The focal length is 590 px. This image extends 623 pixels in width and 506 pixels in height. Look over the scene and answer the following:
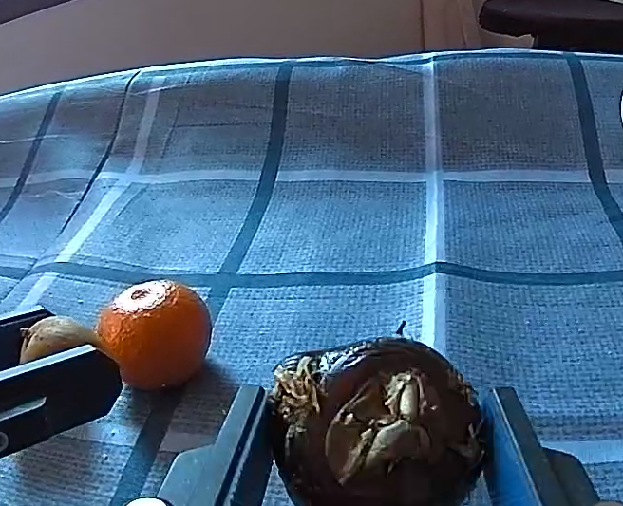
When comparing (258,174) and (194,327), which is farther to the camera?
(258,174)

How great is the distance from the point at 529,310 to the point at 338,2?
6.233 feet

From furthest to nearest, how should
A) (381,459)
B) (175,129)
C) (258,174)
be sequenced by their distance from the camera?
(175,129), (258,174), (381,459)

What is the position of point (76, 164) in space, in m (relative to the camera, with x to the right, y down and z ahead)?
(-0.180, -0.066, 0.416)

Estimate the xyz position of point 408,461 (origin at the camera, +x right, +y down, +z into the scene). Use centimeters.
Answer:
(1.7, 3.7, 9.7)

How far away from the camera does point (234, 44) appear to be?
1638 millimetres

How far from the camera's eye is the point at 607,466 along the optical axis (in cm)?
16.7

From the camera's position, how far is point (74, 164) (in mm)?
416

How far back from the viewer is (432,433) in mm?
100

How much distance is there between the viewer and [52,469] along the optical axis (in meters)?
0.20

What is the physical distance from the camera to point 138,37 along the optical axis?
1396 millimetres

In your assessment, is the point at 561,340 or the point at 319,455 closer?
the point at 319,455

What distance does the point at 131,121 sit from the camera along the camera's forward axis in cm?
42.6

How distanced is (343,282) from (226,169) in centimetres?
14.6

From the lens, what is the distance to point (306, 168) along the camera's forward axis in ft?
1.23

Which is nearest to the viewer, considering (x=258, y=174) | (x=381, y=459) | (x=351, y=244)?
(x=381, y=459)

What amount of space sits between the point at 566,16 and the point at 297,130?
1709 millimetres

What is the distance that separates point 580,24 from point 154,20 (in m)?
1.32

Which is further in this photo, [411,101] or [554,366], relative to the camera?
[411,101]

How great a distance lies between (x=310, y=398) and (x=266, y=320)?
15.4 cm

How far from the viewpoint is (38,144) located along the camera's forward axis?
1.434ft

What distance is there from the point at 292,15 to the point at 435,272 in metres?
1.70

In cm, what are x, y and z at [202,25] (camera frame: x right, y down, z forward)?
(-31.5, -63.5, 153.4)
